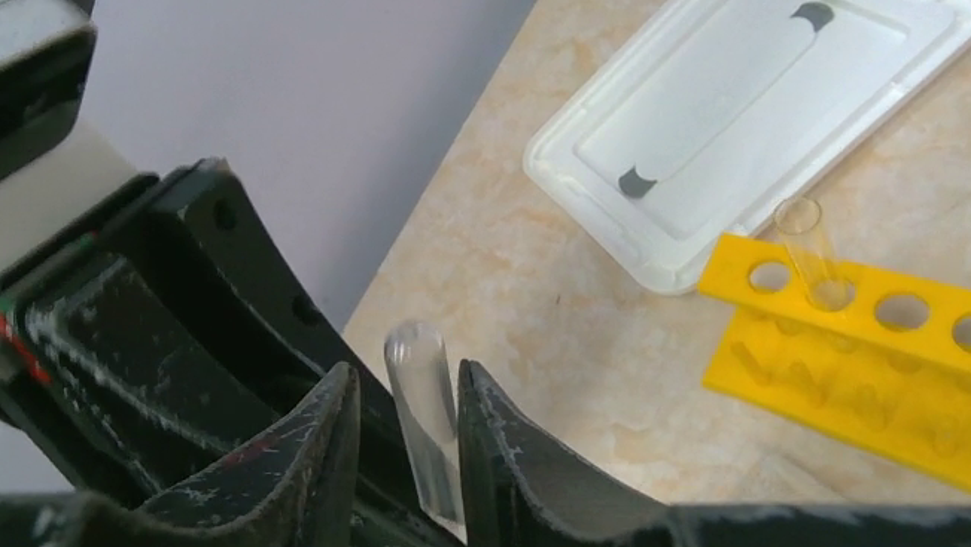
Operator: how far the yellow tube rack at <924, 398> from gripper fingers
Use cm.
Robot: Approximately 35.0 centimeters
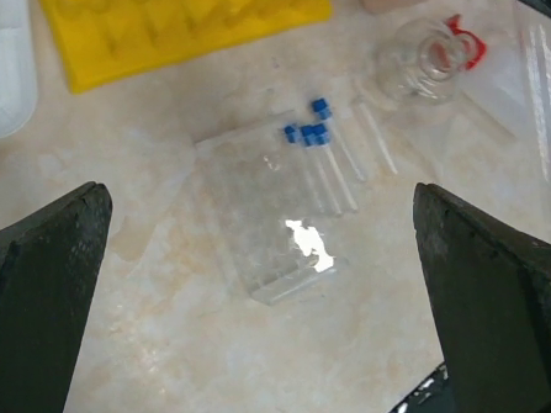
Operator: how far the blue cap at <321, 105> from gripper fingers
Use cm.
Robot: Approximately 32.1 centimeters
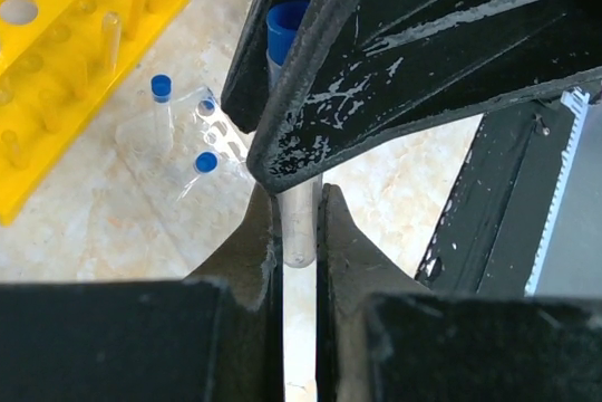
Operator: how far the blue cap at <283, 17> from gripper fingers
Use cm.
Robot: Approximately 7.1 centimeters
